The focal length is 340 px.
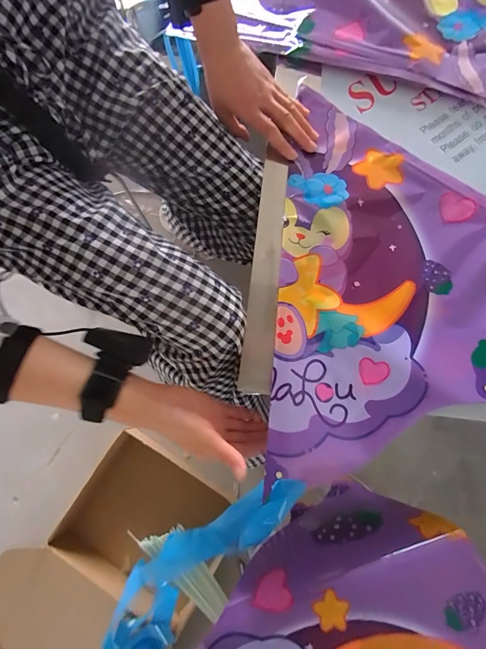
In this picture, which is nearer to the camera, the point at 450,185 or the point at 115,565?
the point at 450,185

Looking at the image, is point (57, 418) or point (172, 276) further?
point (57, 418)

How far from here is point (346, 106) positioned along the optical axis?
1.515 ft

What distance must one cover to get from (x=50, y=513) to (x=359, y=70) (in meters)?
1.014

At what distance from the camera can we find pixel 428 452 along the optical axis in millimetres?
767

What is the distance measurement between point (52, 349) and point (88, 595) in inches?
30.53

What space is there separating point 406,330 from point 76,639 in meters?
0.938

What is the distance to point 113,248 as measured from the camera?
34.8 centimetres

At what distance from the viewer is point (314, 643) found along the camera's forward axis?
1.138 feet

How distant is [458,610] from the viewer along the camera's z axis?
0.349 metres

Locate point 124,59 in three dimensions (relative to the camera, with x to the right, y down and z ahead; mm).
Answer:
(-140, -312, 397)

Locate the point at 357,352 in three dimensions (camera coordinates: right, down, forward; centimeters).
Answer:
(12.9, 3.1, 37.8)

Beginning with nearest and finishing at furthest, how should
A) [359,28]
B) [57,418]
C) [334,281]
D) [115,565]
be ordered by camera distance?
[334,281] → [359,28] → [115,565] → [57,418]

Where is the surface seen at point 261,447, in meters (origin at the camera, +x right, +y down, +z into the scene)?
(0.023, 0.152, 0.416)

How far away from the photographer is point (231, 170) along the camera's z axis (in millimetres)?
444

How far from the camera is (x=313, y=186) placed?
426 mm

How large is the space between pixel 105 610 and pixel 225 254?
86.6 centimetres

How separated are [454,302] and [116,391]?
0.388 meters

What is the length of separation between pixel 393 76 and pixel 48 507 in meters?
1.031

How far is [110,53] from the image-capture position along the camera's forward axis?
15.36 inches

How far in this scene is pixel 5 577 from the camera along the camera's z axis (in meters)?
0.736

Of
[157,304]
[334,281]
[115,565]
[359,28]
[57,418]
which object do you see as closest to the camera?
[157,304]
